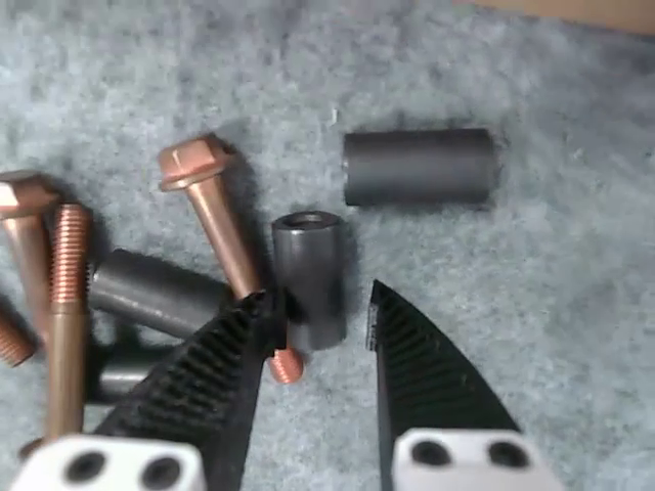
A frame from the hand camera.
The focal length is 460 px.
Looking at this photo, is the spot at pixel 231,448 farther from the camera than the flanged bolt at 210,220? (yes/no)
No.
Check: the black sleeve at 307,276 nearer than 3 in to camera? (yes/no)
No.
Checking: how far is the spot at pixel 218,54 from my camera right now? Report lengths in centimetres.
11.6
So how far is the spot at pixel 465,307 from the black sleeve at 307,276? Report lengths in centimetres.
4.7
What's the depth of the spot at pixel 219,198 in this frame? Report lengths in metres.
0.115
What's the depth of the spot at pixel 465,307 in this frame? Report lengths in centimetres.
13.0
